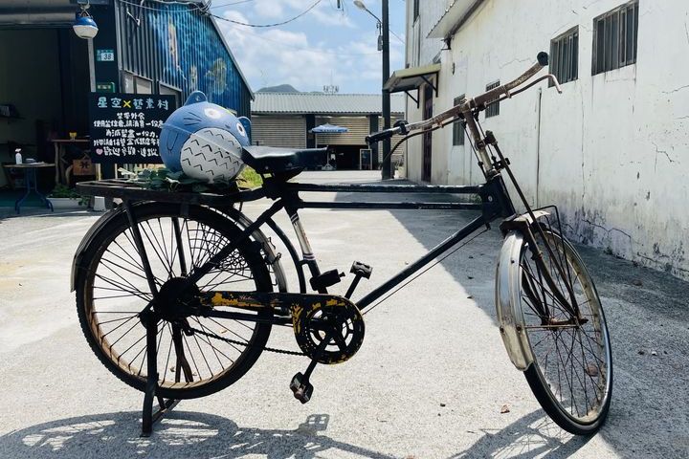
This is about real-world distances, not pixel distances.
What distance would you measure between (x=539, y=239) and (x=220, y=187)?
1.38 m

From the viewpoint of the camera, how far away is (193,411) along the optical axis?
275 cm

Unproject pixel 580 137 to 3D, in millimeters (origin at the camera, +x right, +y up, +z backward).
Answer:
(2733, 1070, -6848)

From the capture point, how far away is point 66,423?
263 cm

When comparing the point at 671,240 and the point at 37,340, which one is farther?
the point at 671,240

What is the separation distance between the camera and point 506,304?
2186 mm

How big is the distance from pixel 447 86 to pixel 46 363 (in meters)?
12.2

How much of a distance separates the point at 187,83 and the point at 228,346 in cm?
1309

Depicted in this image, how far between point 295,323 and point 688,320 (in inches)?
115

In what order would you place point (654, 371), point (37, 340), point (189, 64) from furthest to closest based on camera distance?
point (189, 64), point (37, 340), point (654, 371)

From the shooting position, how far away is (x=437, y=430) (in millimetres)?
2523

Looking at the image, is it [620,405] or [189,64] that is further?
[189,64]

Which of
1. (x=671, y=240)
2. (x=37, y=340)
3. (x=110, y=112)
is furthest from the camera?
(x=110, y=112)

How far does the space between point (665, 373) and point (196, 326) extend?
2876mm

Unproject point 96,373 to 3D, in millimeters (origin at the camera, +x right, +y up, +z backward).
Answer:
(-1349, -782, -3209)

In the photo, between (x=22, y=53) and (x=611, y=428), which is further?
(x=22, y=53)

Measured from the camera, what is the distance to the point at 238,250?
2.56 meters

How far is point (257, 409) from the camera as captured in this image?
8.98 feet

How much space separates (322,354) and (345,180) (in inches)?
744

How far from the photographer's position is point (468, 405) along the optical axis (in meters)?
2.76

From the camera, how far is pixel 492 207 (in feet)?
8.13

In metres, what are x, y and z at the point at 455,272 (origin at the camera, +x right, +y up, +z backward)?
(1.03, -0.40, -5.53)

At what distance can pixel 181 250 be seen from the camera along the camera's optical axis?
2783mm
